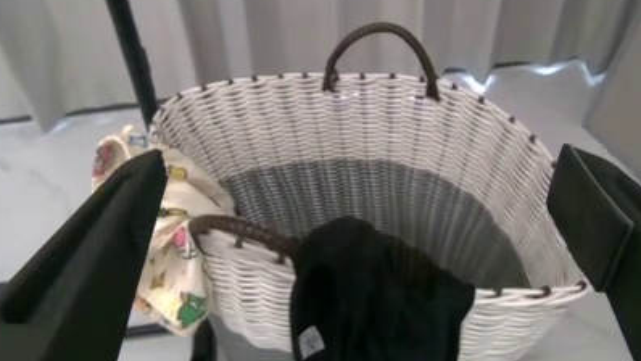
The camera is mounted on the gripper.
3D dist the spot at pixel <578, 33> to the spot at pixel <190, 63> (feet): 3.6
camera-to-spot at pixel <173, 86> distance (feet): 4.8
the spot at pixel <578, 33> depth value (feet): 4.9
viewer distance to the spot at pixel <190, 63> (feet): 4.5
